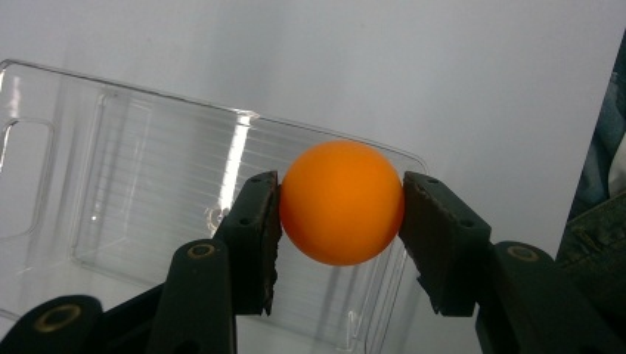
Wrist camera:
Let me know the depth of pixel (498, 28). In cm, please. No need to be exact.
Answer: 23
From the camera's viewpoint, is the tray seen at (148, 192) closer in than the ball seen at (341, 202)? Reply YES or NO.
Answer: NO
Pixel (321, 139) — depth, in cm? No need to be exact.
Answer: 25
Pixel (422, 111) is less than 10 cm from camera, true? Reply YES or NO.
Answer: NO
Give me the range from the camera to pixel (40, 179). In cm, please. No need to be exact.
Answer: 28
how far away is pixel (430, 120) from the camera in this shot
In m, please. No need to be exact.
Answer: 0.24
